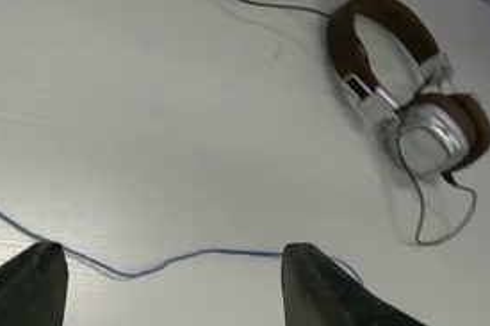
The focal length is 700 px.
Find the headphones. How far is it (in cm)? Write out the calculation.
Pixel: (435, 134)
Edge pixels: (346, 2), (461, 167)
Size in pixels = √((461 - 346)² + (167 - 2)²) = 201 px
Physical size ≈ 19.3 cm
Depth = focal length × physical size / size in pixels = 700 × 19.3 / 201 = 67.2 cm
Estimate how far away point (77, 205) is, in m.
0.444
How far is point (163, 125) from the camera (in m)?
0.511
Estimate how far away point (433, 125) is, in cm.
64.0
